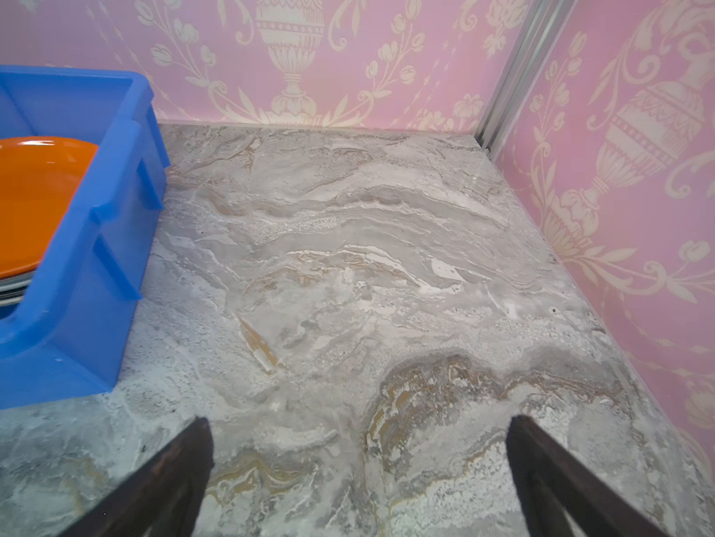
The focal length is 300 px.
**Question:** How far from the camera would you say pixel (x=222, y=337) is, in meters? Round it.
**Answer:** 0.24 m

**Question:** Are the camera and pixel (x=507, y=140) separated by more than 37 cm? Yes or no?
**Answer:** yes

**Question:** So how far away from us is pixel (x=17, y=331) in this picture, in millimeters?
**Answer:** 126 mm

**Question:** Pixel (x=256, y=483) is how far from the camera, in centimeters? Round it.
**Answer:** 19 cm

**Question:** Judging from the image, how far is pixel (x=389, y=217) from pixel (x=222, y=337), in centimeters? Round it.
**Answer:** 21 cm

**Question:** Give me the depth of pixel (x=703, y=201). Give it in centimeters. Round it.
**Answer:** 26 cm

